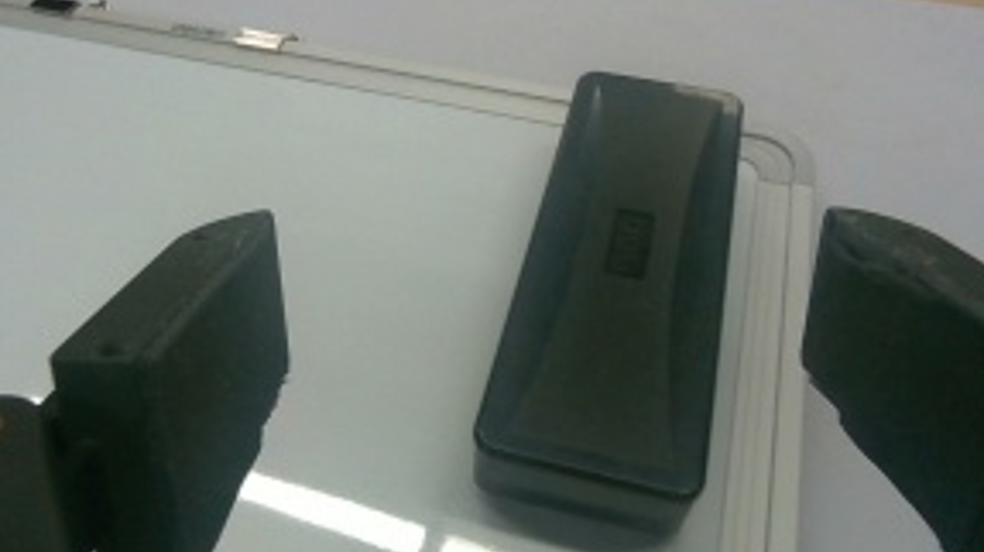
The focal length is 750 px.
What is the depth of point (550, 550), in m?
0.177
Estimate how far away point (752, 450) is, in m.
0.190
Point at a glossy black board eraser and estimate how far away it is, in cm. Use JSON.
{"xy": [591, 430], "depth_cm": 16.4}
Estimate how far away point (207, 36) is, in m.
0.289
